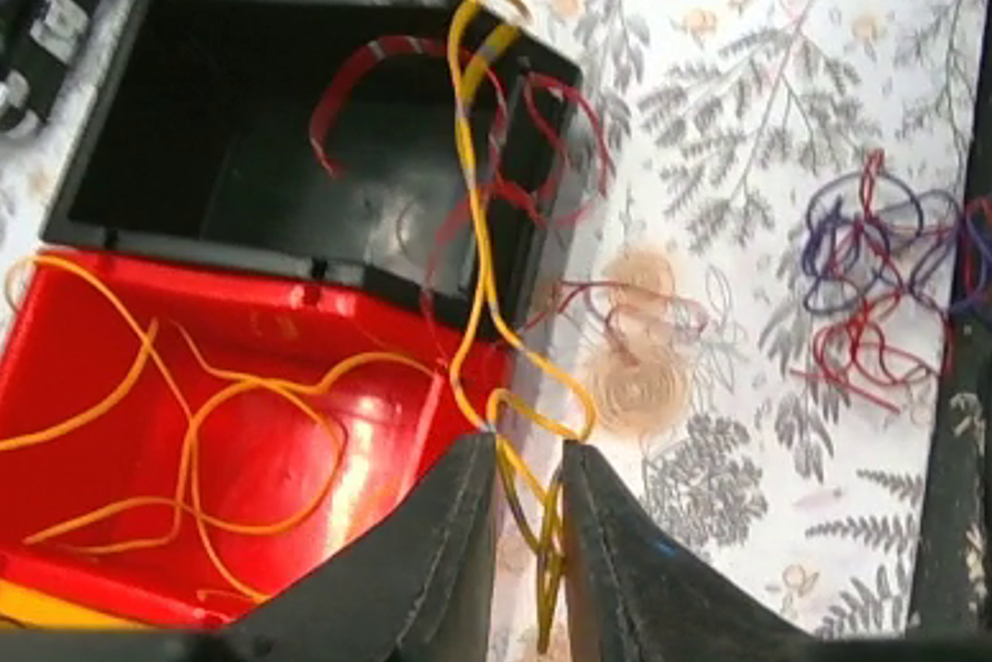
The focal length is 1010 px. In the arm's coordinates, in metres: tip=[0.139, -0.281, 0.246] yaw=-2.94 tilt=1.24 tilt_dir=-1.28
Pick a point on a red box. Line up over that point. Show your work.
Red box: pixel (259, 325)
Spot straight below the gripper: (690, 608)
Offset right in the image ~ -0.147 m
Offset up in the image ~ 0.098 m
Image right, in the arm's axes = (cos(yaw), sin(yaw)) = (cos(-2.94), sin(-2.94)) = (-0.980, -0.200)
Image up, in the arm's axes = (-sin(yaw), cos(yaw)) = (0.200, -0.980)
Move = offset right * image right + offset up * image up = -0.147 * (-0.980, -0.200) + 0.098 * (0.200, -0.980) = (0.164, -0.067) m
New position = tip + move = (0.139, -0.281) + (0.164, -0.067) = (0.303, -0.348) m
Length of the move = sqrt(0.164**2 + (-0.067)**2) = 0.177 m
Lined up before the move (within 0.02 m)? 0.177 >= 0.02, so no
